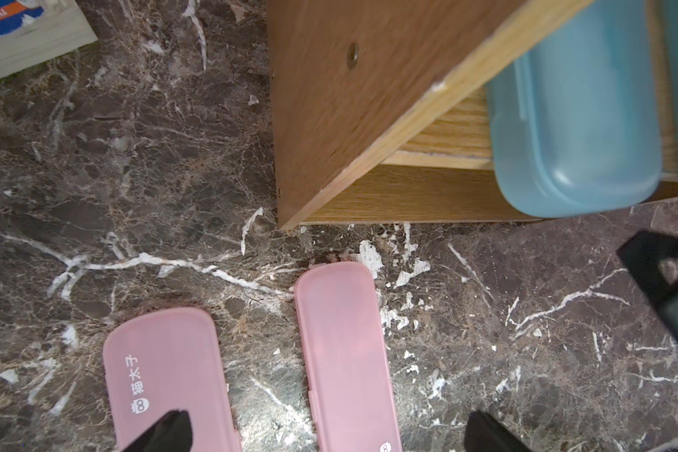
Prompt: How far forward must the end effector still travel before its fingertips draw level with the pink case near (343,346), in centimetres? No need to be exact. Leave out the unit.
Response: 14

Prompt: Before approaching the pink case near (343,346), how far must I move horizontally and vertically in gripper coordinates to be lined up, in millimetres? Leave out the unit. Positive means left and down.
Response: [-15, 94]

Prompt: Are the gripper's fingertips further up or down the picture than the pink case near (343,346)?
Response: down

